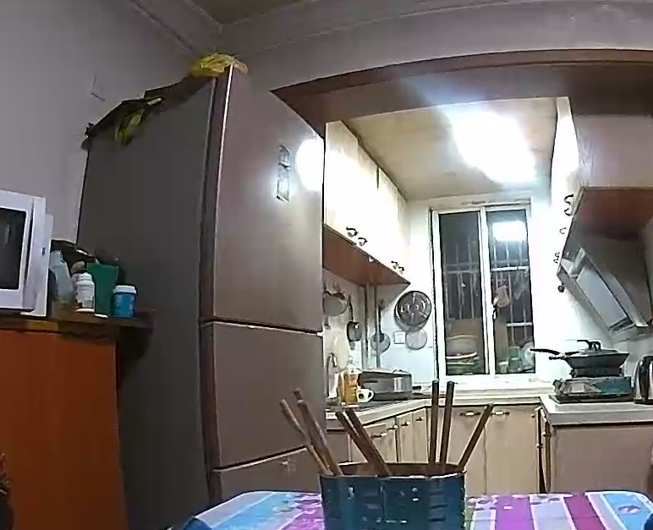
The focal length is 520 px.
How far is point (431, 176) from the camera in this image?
3.615 m

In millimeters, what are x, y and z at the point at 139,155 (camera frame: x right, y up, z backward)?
(-565, 342, -1469)

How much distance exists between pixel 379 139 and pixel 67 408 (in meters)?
2.426

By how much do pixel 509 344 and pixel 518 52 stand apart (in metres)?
2.541

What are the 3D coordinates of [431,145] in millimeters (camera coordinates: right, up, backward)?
(619, 750, -3115)

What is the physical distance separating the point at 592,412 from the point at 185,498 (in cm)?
140.7

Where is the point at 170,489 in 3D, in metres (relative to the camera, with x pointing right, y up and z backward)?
(-0.413, -0.533, -1.177)

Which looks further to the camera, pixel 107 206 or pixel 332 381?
pixel 332 381

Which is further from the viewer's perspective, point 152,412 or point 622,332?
point 622,332

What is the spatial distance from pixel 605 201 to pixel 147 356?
181.4 centimetres

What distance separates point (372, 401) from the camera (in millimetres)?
3228

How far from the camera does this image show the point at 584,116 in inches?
73.99

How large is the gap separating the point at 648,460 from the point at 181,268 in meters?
1.686

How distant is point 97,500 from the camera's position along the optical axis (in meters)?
1.050

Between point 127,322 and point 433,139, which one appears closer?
point 127,322

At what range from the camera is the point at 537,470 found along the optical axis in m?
2.919

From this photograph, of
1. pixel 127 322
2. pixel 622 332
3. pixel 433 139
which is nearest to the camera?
pixel 127 322

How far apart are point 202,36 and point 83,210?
1039 millimetres

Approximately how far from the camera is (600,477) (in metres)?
1.571

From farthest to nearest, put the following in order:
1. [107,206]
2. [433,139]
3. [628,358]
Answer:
[433,139]
[628,358]
[107,206]

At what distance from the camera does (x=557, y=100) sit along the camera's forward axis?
2.270 metres

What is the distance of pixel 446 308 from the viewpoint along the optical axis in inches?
155.07

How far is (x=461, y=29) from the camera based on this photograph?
6.110ft
